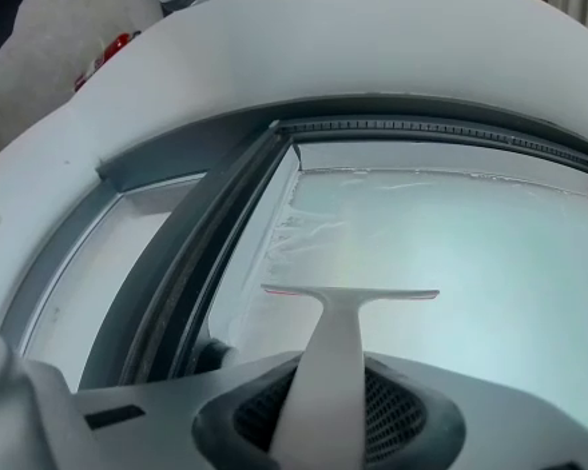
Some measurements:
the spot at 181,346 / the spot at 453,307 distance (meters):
0.23
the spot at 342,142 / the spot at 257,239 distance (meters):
0.22
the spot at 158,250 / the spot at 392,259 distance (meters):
0.24
